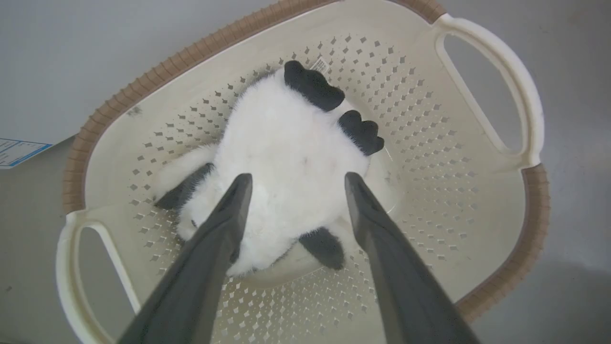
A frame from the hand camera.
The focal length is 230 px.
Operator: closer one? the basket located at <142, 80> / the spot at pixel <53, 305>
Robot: The basket located at <142, 80>
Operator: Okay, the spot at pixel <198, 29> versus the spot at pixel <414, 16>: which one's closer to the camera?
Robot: The spot at pixel <414, 16>
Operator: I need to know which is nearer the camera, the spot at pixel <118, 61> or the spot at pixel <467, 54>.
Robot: The spot at pixel <118, 61>
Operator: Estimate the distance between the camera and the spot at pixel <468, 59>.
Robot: 12.5 inches
